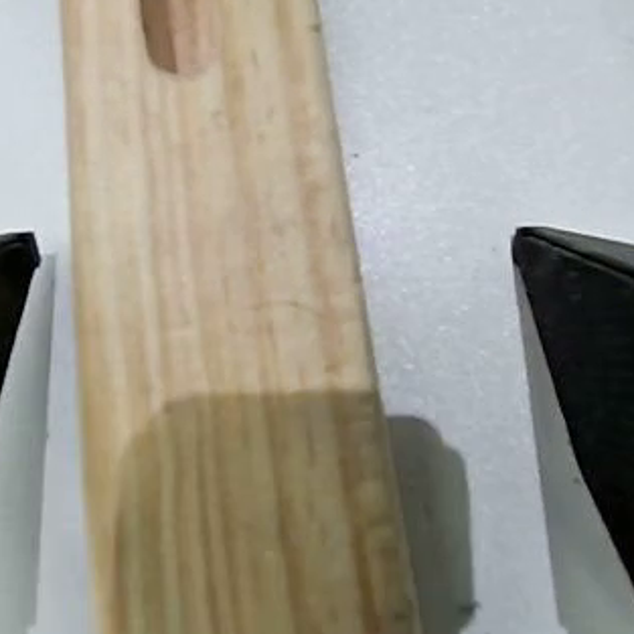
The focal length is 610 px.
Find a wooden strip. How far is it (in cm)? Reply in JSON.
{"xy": [248, 533], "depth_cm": 7.1}
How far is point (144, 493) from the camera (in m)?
0.074
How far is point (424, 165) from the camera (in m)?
0.108
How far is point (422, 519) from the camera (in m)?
0.096
